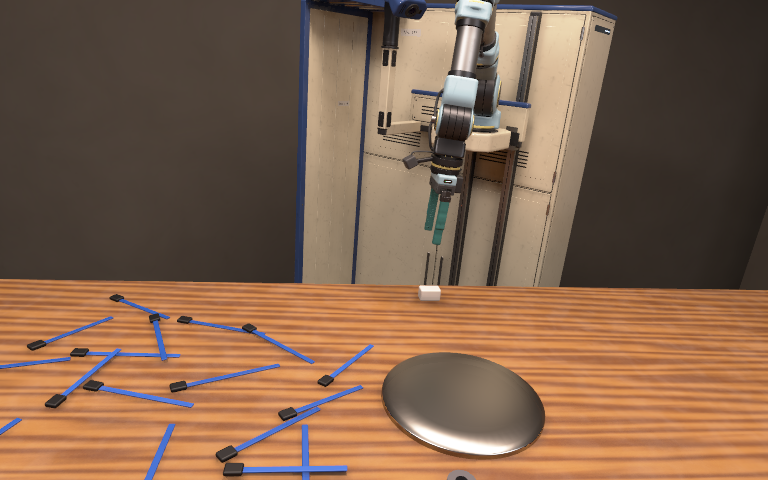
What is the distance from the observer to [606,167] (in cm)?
293.8

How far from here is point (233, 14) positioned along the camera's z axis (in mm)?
2411

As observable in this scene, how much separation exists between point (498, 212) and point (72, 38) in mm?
2096

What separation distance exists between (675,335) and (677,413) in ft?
1.08

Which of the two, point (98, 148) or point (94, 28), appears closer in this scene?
point (94, 28)

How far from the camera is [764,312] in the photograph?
4.423ft

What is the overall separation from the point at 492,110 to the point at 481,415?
0.87 metres

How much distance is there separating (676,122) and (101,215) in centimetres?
314.7

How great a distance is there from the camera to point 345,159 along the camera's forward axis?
1.87 metres

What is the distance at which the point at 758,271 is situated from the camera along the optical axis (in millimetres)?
2745

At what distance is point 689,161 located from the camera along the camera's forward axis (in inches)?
117.98

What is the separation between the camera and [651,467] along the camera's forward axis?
778 millimetres

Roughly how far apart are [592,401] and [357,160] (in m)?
1.25

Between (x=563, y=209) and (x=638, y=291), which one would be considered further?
(x=563, y=209)

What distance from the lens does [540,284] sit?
65.18 inches

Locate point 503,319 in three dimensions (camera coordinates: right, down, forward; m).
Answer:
(0.276, 0.184, 1.194)

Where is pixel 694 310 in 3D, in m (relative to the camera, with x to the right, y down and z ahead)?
(0.797, 0.181, 1.325)

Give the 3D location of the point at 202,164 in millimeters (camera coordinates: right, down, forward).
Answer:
(-923, -384, 2626)

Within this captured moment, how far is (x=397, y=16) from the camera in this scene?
1.37 m

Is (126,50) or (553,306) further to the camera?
(126,50)

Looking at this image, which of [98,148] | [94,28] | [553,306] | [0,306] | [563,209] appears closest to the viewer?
[0,306]

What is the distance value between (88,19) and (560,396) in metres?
2.52

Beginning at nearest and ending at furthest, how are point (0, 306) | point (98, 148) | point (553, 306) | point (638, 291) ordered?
point (0, 306) < point (553, 306) < point (638, 291) < point (98, 148)
